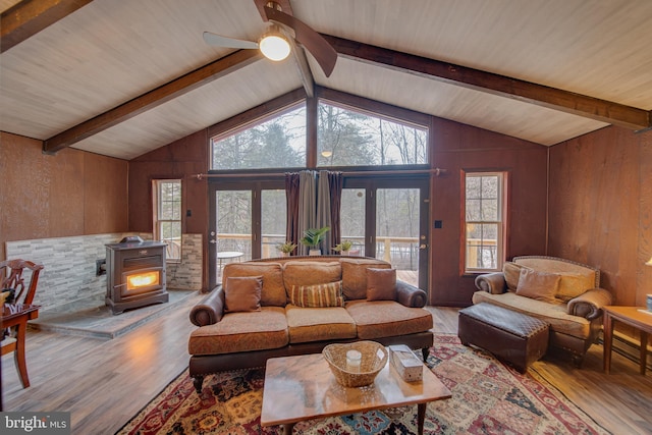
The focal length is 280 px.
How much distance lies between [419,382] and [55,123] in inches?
194

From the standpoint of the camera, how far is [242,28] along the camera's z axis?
124 inches

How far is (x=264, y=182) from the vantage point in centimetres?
484

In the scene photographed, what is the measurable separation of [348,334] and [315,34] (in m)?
2.50

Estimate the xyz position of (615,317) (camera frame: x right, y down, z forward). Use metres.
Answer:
(2.64, 0.91, 2.59)

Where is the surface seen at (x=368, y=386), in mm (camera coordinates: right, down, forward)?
(274, 1094, 1837)

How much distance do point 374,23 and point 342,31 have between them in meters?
0.43

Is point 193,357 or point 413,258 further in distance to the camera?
point 413,258

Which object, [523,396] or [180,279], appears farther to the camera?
[180,279]

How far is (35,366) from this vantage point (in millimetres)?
2652

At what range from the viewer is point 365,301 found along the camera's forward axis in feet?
10.3

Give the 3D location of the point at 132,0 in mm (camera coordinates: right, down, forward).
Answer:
(-1658, -1863, 2438)

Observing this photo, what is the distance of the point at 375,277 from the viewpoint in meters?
3.14

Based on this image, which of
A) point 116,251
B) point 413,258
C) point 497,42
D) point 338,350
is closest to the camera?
point 338,350

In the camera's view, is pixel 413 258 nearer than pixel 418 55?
No

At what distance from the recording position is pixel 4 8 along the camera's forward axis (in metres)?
2.16

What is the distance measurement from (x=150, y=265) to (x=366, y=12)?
428cm

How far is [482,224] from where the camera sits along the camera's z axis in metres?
4.36

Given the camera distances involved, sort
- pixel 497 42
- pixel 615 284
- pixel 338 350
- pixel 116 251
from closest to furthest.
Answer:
pixel 338 350 < pixel 497 42 < pixel 615 284 < pixel 116 251

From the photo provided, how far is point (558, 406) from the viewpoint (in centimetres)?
217

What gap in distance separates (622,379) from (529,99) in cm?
272

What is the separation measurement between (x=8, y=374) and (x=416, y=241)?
190 inches

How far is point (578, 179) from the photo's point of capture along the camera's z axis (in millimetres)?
3568
